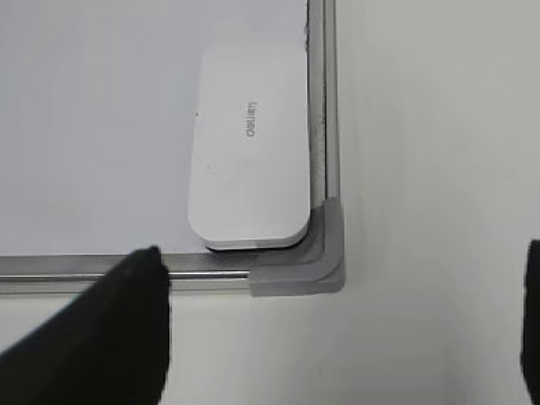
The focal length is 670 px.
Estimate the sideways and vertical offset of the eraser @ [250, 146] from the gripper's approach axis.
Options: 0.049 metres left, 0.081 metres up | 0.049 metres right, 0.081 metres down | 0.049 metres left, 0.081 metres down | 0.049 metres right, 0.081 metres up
0.049 metres left, 0.081 metres down
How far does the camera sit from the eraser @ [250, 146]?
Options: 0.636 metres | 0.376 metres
0.376 metres
